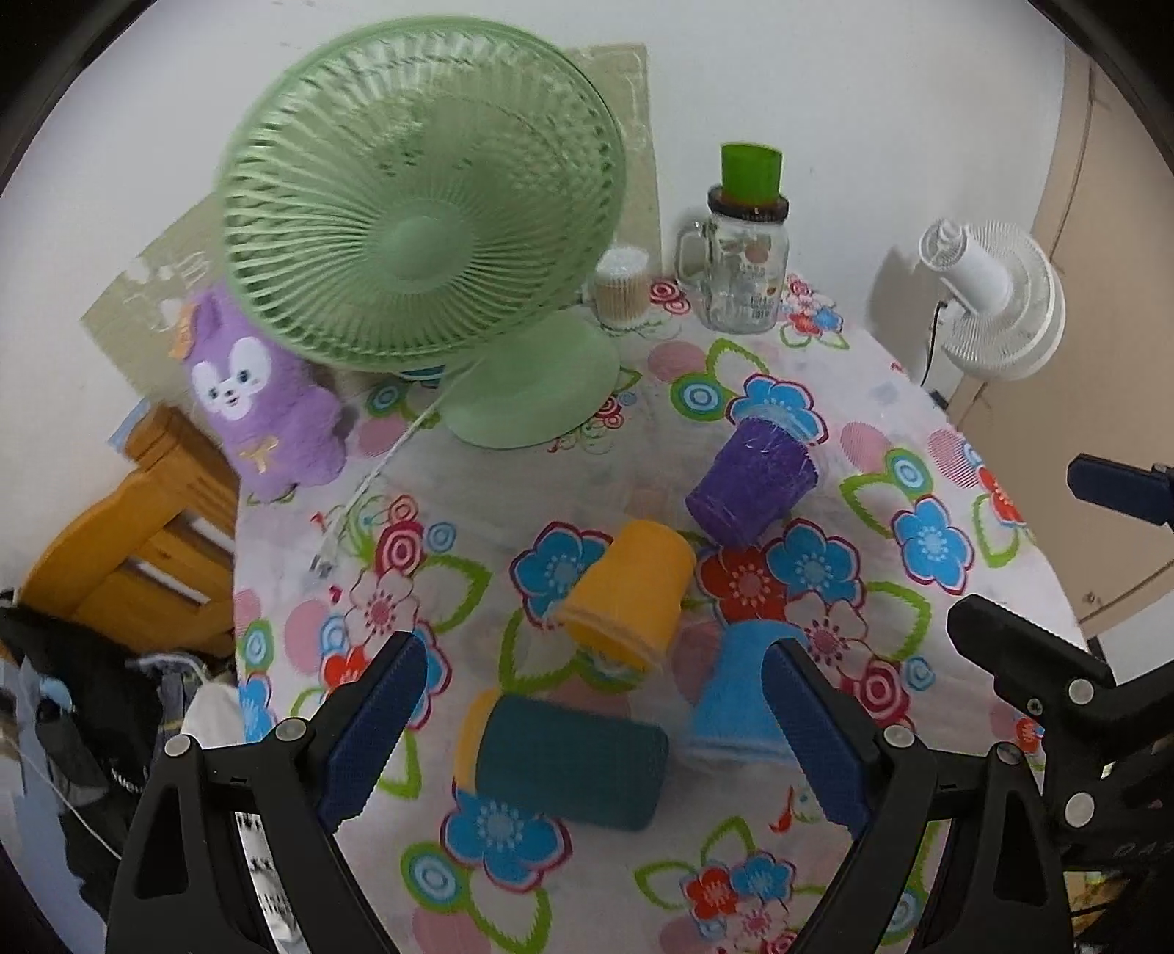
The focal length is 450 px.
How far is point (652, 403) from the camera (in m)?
0.38
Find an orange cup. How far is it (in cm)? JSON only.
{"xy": [632, 599], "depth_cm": 23.3}
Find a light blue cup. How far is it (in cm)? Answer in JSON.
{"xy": [734, 698], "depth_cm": 20.6}
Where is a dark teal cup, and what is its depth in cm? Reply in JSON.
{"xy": [569, 760], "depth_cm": 20.6}
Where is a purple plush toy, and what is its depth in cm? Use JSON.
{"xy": [261, 392], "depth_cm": 30.0}
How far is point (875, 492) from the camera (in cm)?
31.1
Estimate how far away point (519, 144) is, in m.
0.14
